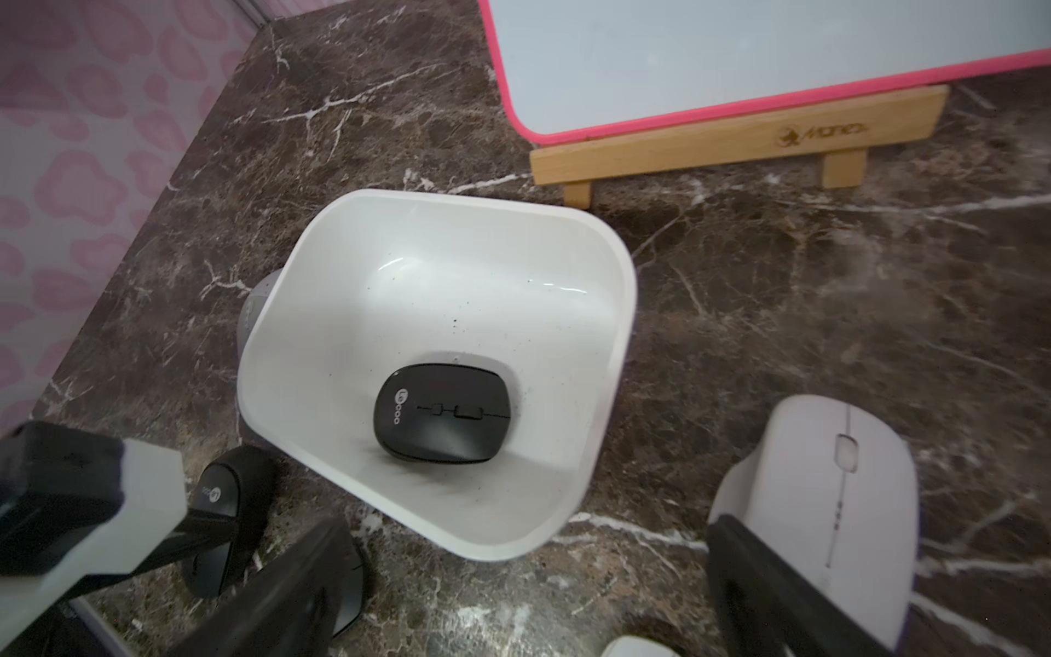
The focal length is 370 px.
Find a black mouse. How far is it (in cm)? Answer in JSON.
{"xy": [443, 407], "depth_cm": 22.9}
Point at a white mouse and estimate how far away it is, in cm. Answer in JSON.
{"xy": [823, 489], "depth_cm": 15.3}
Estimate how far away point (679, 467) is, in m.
0.199
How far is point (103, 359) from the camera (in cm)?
44.1
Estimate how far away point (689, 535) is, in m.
0.188
